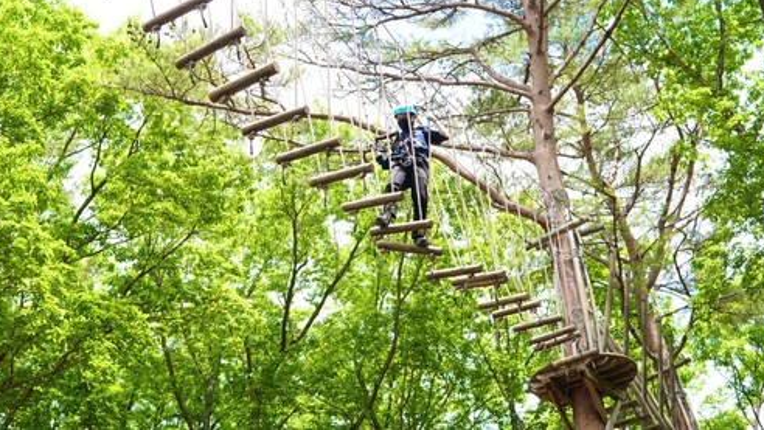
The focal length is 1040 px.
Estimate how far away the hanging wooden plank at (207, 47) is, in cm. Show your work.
Edge pixels: (175, 65), (245, 30)
Real span ≈ 40.8 cm
Apparent span = sqrt((245 - 175)^2 + (65 - 30)^2) = 78 px
Depth = focal length * real span / apparent span = 1040 * 40.8 / 78 = 544.0 cm
